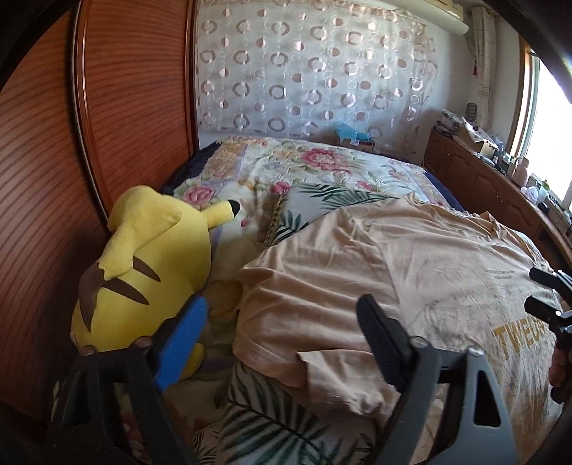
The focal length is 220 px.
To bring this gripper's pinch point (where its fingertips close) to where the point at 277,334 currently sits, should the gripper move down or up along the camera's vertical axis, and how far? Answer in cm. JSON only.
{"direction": "down", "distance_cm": 3.2}

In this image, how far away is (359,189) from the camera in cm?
85.8

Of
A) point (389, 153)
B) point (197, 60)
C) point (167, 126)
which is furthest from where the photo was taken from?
point (389, 153)

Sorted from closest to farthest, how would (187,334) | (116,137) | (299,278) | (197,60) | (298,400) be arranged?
(187,334), (298,400), (299,278), (116,137), (197,60)

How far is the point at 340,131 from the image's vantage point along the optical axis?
1.659 meters

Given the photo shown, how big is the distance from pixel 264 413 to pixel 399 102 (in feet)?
7.125

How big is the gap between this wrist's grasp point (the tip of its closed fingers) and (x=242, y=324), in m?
0.054

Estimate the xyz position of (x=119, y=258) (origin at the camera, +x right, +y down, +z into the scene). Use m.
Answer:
(-0.233, 0.025, 0.261)

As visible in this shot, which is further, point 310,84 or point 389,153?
point 389,153

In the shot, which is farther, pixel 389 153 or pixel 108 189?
pixel 389 153

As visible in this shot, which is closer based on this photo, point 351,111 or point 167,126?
point 167,126

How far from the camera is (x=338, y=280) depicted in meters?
0.193

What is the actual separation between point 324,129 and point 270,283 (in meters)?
1.895

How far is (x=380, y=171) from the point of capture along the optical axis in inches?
41.19

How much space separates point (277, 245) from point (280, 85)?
71.26 inches

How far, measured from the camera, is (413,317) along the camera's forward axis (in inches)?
6.27

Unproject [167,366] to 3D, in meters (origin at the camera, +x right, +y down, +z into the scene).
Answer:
(-0.041, 0.046, 0.063)

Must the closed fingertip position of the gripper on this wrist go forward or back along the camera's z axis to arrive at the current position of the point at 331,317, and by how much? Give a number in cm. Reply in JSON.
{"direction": "forward", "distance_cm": 2.6}

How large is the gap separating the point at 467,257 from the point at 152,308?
449 mm

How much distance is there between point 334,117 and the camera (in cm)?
166.0

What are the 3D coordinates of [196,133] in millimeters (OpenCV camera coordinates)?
(-433, -553, 994)

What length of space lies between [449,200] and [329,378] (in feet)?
4.099

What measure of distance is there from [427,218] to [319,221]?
0.573 feet

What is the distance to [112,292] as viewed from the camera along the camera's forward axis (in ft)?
0.769

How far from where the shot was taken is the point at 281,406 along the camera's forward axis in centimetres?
11.5

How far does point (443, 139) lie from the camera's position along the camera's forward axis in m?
1.445

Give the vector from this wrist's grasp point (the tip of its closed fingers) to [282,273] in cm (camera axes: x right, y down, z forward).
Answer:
(0.2, -0.7, 5.6)
